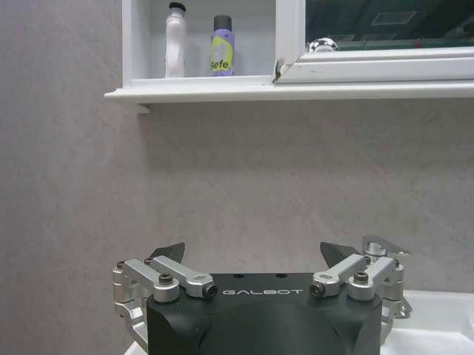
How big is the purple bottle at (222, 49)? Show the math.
True size ≈ 11.5 cm
Edges: (222, 76), (223, 15)
Apparent size = √((223 − 222)² + (76 − 15)²) = 61 px
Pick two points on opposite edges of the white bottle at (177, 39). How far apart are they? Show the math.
True size ≈ 3.4 cm
Edges: (166, 39), (185, 40)
Apparent size = √((185 − 166)² + (40 − 39)²) = 19 px
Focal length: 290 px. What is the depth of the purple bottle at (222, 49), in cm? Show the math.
Distance from the camera = focal length × true size / apparent size = 290 × 11.5 / 61 = 54.7 cm
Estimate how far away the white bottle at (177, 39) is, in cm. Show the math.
Distance from the camera = focal length × true size / apparent size = 290 × 3.4 / 19 = 51.9 cm
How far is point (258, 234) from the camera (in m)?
0.62
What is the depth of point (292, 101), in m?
0.60
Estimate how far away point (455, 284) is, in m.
0.58
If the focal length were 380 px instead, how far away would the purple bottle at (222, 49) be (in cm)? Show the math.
Distance from the camera = focal length × true size / apparent size = 380 × 11.5 / 61 = 71.6 cm
